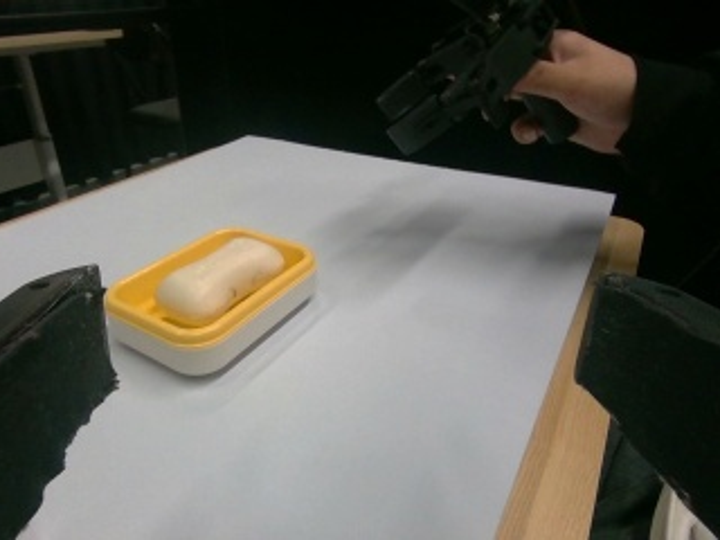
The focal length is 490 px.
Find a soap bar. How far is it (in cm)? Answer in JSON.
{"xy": [203, 289], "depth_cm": 30.0}
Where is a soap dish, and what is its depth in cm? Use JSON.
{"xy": [196, 349], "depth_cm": 26.8}
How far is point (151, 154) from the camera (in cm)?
234.0
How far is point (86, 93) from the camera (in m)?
2.028
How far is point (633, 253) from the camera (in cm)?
41.9
